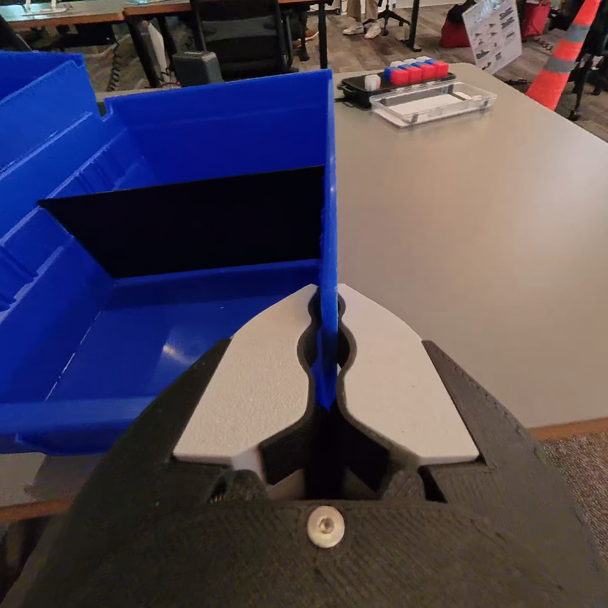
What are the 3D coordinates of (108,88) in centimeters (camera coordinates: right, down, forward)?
(-129.1, -143.9, 223.9)

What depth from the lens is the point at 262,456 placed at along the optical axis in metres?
0.066

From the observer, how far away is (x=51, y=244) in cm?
22.9

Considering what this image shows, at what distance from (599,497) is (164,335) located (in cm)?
104.1

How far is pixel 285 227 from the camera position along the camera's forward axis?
9.24 inches

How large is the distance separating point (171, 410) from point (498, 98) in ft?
2.229

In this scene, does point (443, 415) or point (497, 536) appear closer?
point (497, 536)

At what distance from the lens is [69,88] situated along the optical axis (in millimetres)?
260

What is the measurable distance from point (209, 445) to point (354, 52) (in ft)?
15.553

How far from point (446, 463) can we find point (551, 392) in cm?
17.9

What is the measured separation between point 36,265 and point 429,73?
2.038 ft

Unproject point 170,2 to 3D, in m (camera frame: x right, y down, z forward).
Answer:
(-0.733, -1.676, 1.847)

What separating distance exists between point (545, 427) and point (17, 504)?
29.7cm

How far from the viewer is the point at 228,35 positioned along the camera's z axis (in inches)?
72.30

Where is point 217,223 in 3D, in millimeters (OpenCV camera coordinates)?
(-61, -58, 233)

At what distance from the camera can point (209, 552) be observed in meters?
0.047

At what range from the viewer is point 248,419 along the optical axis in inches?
2.83

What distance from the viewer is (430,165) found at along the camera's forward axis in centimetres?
38.6

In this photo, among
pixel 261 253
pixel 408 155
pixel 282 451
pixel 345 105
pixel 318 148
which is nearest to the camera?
pixel 282 451

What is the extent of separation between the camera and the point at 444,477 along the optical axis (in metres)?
0.058

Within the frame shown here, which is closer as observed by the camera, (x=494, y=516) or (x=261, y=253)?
(x=494, y=516)

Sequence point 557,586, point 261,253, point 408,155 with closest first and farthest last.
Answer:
point 557,586
point 261,253
point 408,155

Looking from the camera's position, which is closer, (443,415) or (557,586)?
(557,586)
